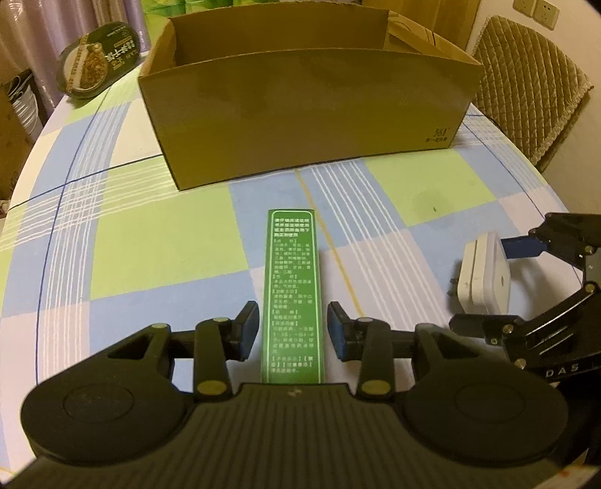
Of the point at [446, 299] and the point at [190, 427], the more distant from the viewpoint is the point at [446, 299].
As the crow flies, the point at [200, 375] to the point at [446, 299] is 20 centimetres.
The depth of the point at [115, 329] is 18 centimetres.
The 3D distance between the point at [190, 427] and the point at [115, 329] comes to 18 centimetres.
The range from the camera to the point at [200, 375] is 7 centimetres.
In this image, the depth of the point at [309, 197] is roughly 26 centimetres.
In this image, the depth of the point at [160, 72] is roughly 15 centimetres.
